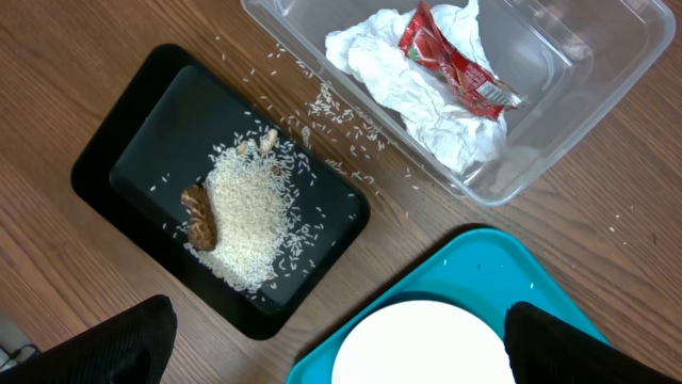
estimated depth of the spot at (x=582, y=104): 11.9 in
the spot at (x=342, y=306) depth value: 14.7 in
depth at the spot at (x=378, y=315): 14.1 in
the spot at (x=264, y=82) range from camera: 14.5 in
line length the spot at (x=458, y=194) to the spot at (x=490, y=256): 2.8 in
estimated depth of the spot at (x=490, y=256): 13.9 in
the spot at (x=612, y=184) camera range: 13.5 in
